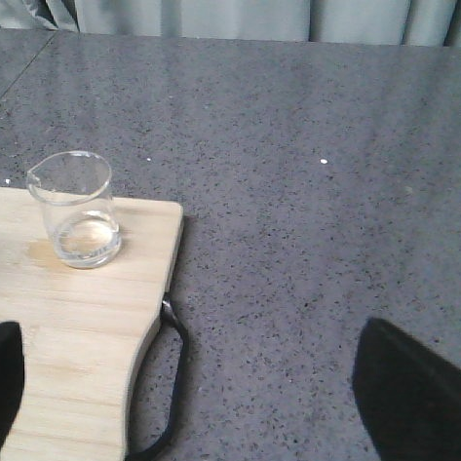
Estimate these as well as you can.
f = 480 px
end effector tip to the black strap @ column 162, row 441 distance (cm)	13.8
